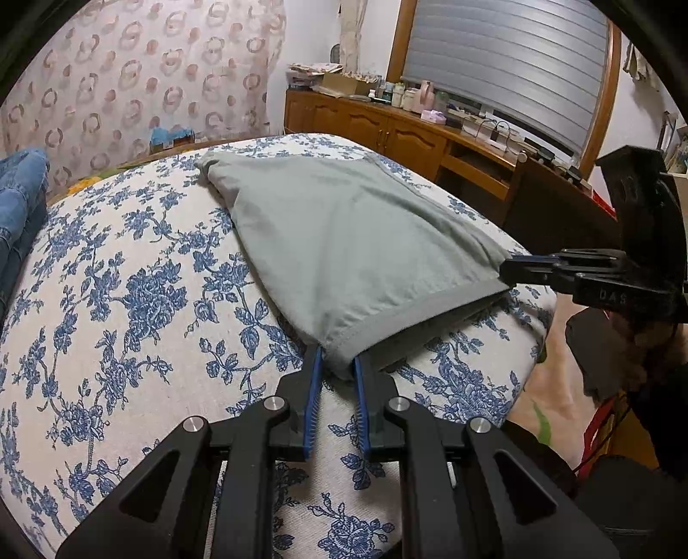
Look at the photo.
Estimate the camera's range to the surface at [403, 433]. 6.7 centimeters
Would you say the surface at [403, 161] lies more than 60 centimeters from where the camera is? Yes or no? yes
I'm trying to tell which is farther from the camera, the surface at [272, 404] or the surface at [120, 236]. the surface at [120, 236]
